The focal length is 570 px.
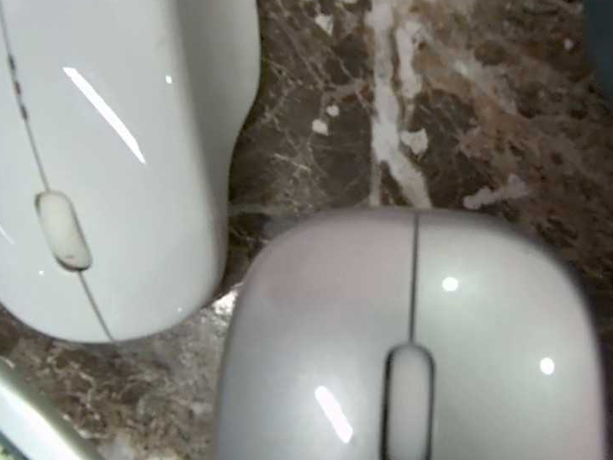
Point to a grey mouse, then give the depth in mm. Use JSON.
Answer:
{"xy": [405, 404], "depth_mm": 77}

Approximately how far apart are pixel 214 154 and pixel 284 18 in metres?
0.036

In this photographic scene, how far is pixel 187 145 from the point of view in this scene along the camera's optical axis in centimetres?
11.2

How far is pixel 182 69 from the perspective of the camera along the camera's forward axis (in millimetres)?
109

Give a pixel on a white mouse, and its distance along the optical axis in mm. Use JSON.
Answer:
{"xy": [64, 55], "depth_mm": 109}

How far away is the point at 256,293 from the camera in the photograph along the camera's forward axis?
0.085 metres

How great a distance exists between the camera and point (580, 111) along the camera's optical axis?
12.2cm

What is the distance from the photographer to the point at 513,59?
12.4cm

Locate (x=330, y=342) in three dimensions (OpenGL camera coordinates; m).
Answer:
(0.004, -0.015, -0.080)

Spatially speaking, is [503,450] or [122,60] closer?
[503,450]

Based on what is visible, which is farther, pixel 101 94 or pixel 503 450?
pixel 101 94

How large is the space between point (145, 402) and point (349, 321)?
83 millimetres

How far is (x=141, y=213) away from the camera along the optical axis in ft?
0.377

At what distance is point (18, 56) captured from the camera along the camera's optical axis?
4.32 inches

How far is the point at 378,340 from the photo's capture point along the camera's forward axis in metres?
0.079

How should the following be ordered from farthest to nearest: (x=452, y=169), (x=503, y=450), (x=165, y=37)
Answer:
(x=452, y=169) → (x=165, y=37) → (x=503, y=450)

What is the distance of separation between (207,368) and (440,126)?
7.7 centimetres

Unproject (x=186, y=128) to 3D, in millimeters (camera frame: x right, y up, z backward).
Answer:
(-22, 18, -111)
